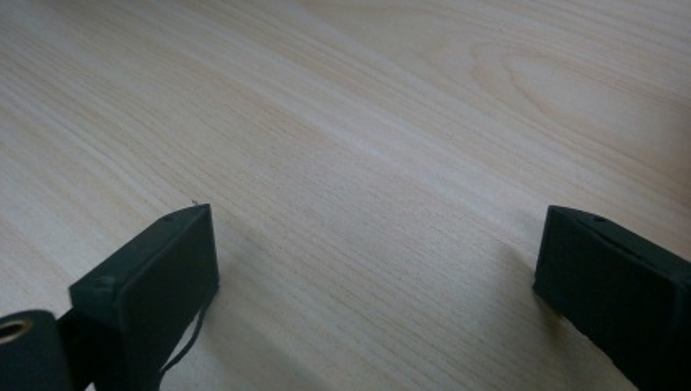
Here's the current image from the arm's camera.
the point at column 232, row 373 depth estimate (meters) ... 0.089
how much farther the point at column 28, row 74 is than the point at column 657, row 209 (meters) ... 0.028
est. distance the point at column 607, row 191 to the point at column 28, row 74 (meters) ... 0.214
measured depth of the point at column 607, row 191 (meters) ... 0.113
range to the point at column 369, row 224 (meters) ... 0.108
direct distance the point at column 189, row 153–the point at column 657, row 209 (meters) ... 0.152
